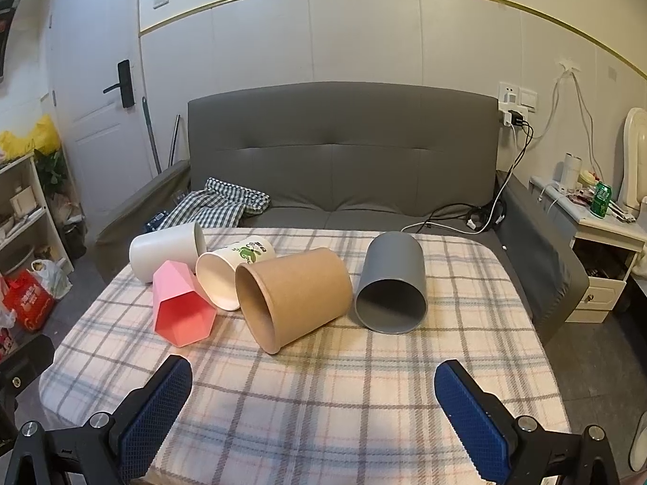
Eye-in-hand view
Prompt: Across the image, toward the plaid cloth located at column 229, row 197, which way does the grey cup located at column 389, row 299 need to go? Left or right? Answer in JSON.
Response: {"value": "left"}

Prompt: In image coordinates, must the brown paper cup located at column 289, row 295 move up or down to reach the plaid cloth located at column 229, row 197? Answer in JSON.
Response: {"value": "up"}

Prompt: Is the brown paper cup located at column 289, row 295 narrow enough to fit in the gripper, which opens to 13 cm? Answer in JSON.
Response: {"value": true}

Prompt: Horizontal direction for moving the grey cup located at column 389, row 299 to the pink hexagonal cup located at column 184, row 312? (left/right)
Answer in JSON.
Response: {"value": "left"}

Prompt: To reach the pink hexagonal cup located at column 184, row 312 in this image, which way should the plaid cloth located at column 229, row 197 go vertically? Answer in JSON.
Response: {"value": "down"}

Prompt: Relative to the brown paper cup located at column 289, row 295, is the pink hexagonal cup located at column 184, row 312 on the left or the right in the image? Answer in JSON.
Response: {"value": "left"}

